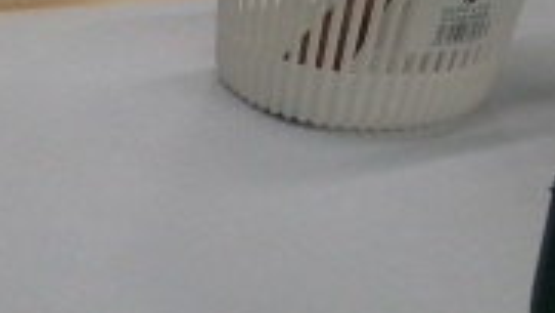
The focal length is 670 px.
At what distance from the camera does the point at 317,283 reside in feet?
0.760

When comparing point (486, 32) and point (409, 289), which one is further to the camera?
point (486, 32)

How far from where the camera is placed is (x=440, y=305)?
232 millimetres

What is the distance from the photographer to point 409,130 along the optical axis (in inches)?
13.46

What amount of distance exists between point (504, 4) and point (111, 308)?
22.4 centimetres

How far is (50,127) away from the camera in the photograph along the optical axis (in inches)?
11.63

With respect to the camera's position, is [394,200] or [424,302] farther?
[394,200]

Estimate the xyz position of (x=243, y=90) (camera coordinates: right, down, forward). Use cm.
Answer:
(-1.8, -3.3, 33.8)

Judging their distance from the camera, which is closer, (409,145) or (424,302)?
(424,302)

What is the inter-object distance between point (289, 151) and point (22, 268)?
13.7 cm

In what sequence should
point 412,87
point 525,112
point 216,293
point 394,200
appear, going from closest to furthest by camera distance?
point 216,293 < point 394,200 < point 412,87 < point 525,112

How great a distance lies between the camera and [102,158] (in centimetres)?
28.0

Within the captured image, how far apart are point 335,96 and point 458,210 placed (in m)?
0.074

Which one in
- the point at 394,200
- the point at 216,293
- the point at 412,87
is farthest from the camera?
the point at 412,87

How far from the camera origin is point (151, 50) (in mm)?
391

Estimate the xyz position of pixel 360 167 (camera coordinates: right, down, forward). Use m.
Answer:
(0.034, 0.005, 0.305)

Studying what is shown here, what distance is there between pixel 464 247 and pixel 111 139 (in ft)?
0.497

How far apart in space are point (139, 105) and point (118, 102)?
1.1 cm

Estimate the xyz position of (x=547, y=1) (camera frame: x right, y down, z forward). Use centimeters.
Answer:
(20.8, -12.2, 57.6)

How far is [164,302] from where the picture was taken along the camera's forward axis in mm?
210

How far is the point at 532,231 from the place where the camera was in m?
0.280

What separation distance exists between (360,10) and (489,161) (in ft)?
0.306

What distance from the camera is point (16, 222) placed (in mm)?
232
